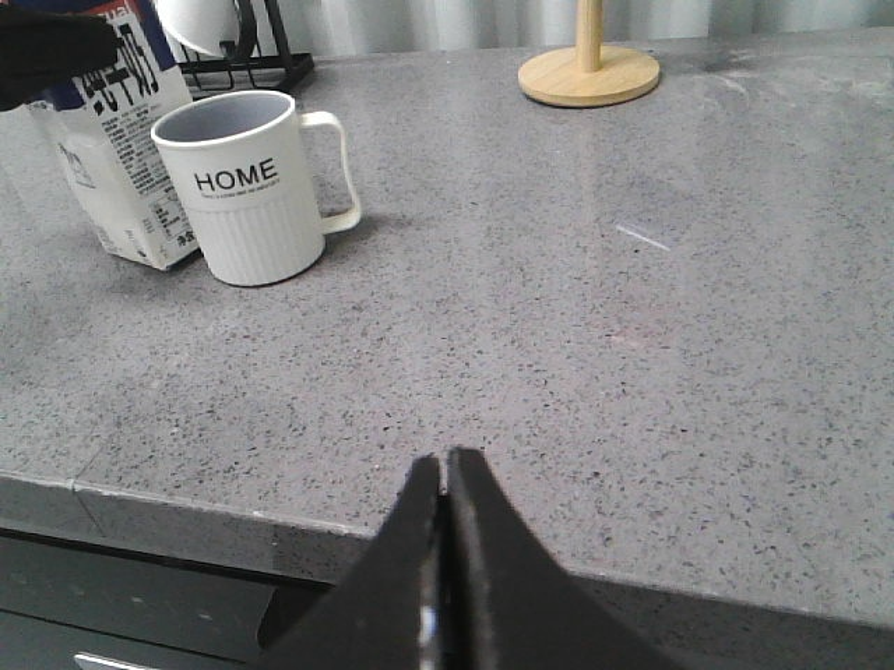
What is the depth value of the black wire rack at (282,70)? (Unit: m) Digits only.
0.779

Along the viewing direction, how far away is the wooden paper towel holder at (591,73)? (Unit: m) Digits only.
0.630

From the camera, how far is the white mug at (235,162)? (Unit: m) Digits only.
0.376

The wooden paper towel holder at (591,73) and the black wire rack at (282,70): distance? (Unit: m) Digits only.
0.354

